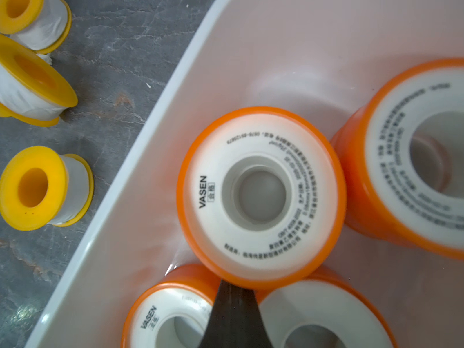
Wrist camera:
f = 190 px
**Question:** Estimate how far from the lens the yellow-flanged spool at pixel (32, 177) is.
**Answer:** About 15.0 cm.

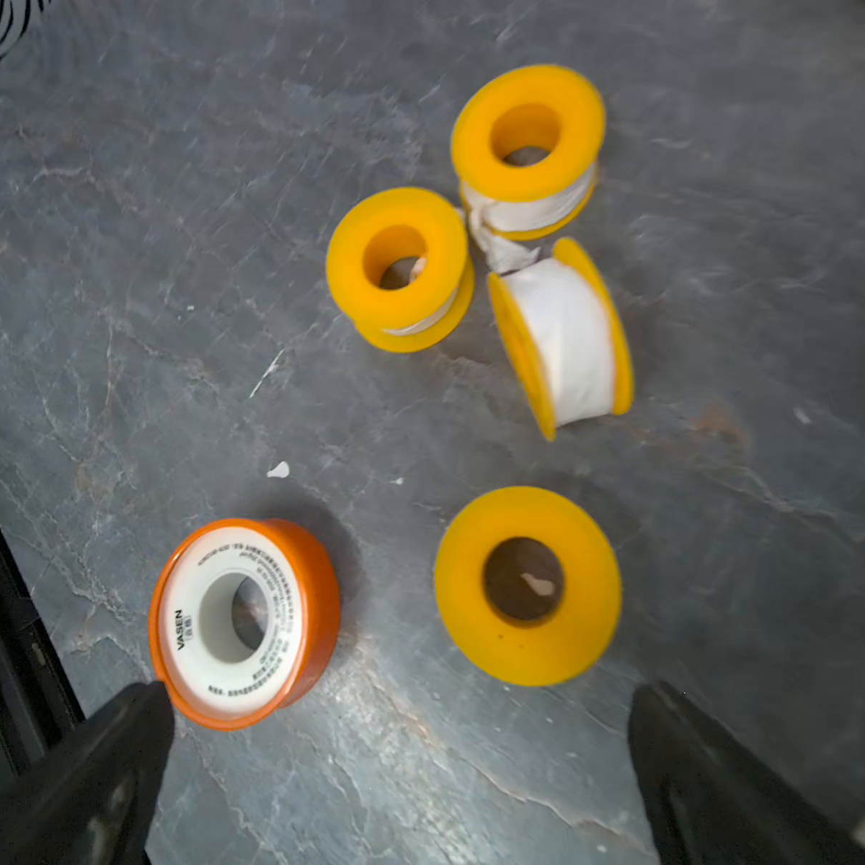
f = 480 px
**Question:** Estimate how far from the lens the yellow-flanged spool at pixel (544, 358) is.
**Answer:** About 14.3 cm.

